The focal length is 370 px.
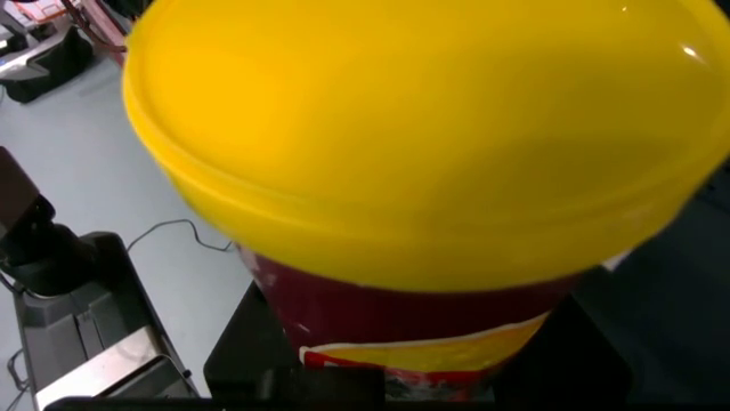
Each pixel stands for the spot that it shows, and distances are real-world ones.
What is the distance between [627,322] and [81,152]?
246.9 centimetres

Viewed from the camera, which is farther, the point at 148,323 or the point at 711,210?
the point at 148,323

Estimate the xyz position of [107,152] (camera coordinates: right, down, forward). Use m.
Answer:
(-1.348, -0.292, 1.988)

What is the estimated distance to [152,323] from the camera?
1.578 feet

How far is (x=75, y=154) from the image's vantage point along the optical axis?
79.26 inches

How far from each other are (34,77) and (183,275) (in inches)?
75.27

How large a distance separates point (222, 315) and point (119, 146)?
1.232 meters

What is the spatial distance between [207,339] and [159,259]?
1.515 feet

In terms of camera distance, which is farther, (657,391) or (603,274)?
(603,274)

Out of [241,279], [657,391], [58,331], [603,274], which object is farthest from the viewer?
[241,279]

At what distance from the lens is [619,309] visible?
281 mm

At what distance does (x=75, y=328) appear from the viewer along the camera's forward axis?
1.538 feet

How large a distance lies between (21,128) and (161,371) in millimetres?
2624

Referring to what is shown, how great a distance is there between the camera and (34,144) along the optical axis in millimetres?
2123

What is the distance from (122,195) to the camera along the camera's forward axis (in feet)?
5.897

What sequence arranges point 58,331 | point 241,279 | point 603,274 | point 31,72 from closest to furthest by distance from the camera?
point 603,274 < point 58,331 < point 241,279 < point 31,72

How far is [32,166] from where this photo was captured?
2.016m

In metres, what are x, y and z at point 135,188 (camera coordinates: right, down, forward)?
(-1.095, -0.088, 1.812)

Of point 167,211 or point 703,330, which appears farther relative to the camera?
point 167,211

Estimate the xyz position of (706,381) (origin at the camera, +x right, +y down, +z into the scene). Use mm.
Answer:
(230, 116, 249)

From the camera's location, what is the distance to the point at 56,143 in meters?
2.098

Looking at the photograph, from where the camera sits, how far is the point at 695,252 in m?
0.300

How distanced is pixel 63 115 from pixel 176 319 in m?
1.674
